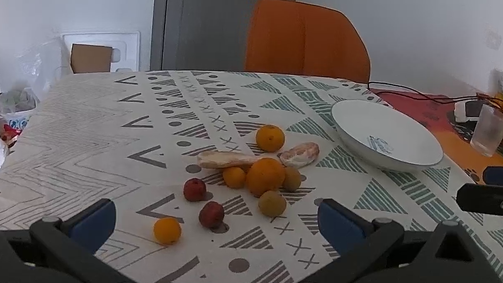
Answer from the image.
### Can you estimate how wide the small orange fruit at (166, 228) actually is? (Unit: centimetres)
2.4 centimeters

### Which has more distance from the camera: the small orange fruit at (166, 228) or the white plate at (378, 132)?
(A) the white plate
(B) the small orange fruit
(A)

### In the actual world, the white plate at (378, 132) is how far from the small orange fruit at (166, 228)?
(A) 157.3 centimeters
(B) 41.2 centimeters
(C) 100.6 centimeters
(D) 64.4 centimeters
(B)

### Give the depth of the small red fruit at (210, 217) relative to the camera.
(A) 16.1 centimeters
(B) 27.5 centimeters
(B)

